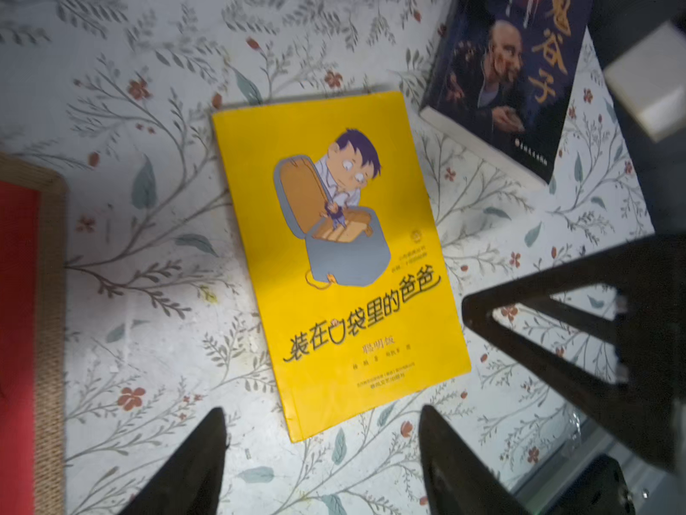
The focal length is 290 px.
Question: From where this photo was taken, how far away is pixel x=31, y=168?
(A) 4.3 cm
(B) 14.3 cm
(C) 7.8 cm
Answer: B

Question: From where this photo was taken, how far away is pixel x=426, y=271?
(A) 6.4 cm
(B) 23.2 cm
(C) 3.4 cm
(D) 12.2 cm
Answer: B

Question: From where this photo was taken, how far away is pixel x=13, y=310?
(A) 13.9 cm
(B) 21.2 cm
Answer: A

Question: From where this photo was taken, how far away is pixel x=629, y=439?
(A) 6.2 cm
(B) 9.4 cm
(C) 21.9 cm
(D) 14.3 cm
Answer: B

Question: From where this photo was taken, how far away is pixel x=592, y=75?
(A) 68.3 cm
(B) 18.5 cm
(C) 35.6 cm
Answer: C

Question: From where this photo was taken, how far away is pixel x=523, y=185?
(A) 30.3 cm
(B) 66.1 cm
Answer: A

